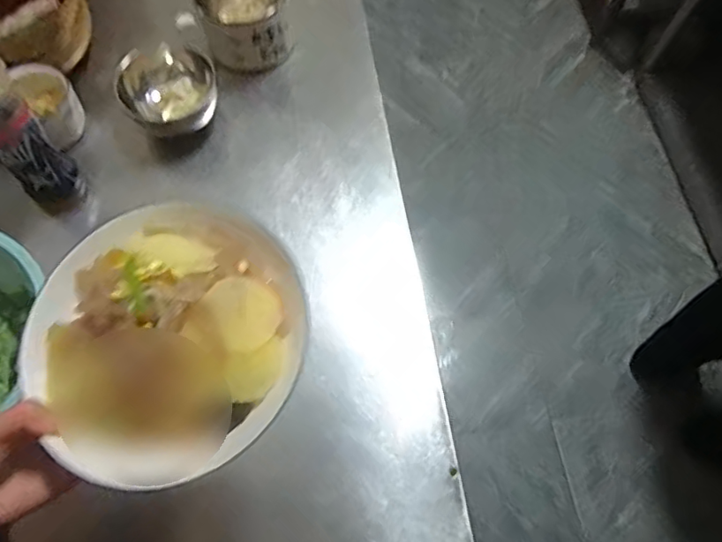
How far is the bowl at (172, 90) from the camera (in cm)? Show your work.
Endpoints: (114, 90), (217, 90)
Actual size ≈ 14.0 cm
Apparent size = 217 - 114 = 103 px
Focal length ≈ 560 px
Distance from the camera = focal length · actual size / apparent size = 560 · 14.0 / 103 = 76.1 cm
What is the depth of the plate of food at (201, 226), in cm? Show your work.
Endpoints: (20, 345), (306, 345)
Actual size ≈ 19.9 cm
Apparent size = 306 - 20 = 286 px
Distance from the camera = focal length · actual size / apparent size = 560 · 19.9 / 286 = 39.0 cm
